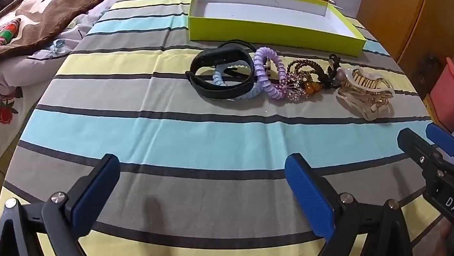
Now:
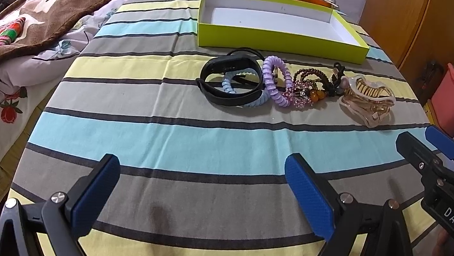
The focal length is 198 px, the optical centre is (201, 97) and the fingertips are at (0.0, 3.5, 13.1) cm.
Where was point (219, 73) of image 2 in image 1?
[209, 66]
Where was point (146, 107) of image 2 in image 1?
[136, 102]
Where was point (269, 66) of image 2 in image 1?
[260, 57]
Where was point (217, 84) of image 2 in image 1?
[208, 78]
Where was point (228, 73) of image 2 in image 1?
[219, 65]
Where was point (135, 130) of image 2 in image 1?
[124, 124]
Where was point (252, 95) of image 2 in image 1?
[244, 88]
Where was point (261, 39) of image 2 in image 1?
[254, 32]
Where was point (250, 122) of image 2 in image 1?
[241, 115]
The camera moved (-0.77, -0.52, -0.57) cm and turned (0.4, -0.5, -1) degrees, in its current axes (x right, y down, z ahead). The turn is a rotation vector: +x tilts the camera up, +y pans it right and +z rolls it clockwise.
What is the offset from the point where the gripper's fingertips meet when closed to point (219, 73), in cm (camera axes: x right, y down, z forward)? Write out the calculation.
In image 1: (209, 66)
Lens distortion: small
With the camera's turn undone = (209, 66) rotated by (-0.4, 0.5, 1) degrees = (211, 68)
Shift in x = 211 - 219 = -8 px, too small to triangulate
Depth ≈ 21.3 cm
Right of the camera = (x - centre x) · depth / focal length = (219 - 201) · 21.3 / 198 = 1.9 cm
Down from the camera = (y - centre y) · depth / focal length = (73 - 97) · 21.3 / 198 = -2.6 cm
From the fingertips = (right, down, depth) - fingertips = (1.9, -2.6, 21.3) - (0.0, 3.5, 13.1) = (1.9, -6.1, 8.2) cm
If I closed now, would that point be between the fingertips? no
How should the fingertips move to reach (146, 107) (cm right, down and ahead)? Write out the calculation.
In image 1: (136, 102)
Lens distortion: small
With the camera's turn undone = (136, 102) rotated by (-0.4, 0.5, 1) degrees = (138, 102)
Shift in x = 138 - 146 = -8 px, too small to triangulate
Depth ≈ 19.2 cm
Right of the camera ≈ -5.5 cm
Down from the camera ≈ 1.0 cm
From the fingertips = (right, down, depth) - fingertips = (-5.5, 1.0, 19.2) - (0.0, 3.5, 13.1) = (-5.5, -2.5, 6.1) cm
If I closed now, would that point be between the fingertips? no
